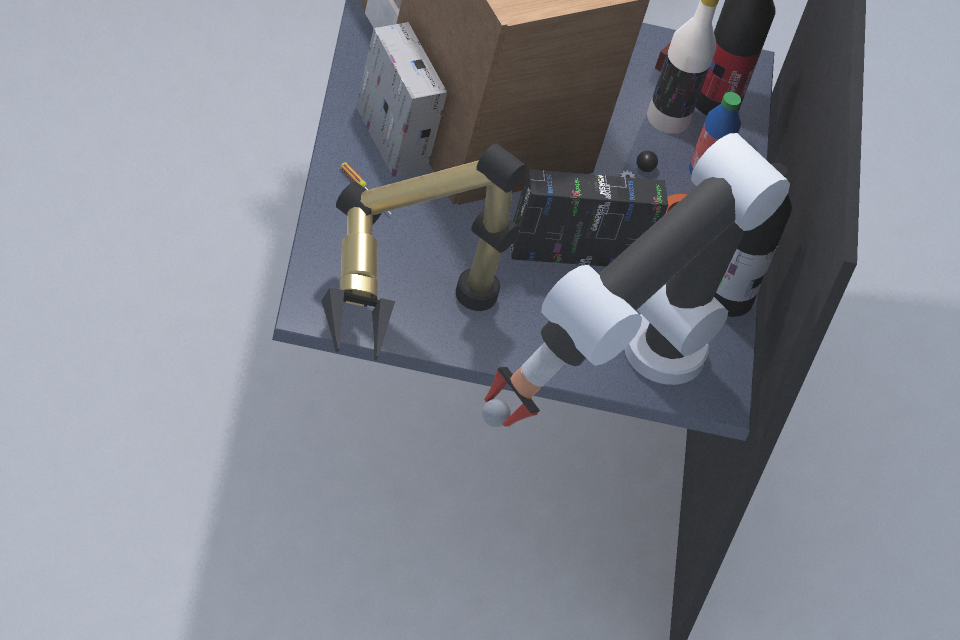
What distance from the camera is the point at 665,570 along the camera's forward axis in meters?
5.00

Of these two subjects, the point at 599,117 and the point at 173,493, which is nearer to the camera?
the point at 599,117

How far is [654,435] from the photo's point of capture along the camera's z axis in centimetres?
519.7

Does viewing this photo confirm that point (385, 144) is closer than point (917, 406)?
Yes

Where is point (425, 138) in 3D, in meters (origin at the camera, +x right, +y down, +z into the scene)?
(-0.090, -0.298, 4.563)

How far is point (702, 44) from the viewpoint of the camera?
4649mm

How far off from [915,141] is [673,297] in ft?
5.45

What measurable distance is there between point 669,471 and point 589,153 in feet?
2.53

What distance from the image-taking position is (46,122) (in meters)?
5.41

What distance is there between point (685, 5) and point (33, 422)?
1.82 meters

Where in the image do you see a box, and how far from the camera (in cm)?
(584, 216), 447.1 cm

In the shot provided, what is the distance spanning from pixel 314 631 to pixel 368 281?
2.621 ft

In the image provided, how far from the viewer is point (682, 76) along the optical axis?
4.70m

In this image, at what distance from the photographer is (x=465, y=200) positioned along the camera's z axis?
459.6cm

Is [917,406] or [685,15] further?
[685,15]

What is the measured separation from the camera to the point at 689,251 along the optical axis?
13.502ft

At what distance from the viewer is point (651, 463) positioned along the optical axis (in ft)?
16.91

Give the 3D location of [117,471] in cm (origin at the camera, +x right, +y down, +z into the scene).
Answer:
(-64.1, 26.8, 491.1)
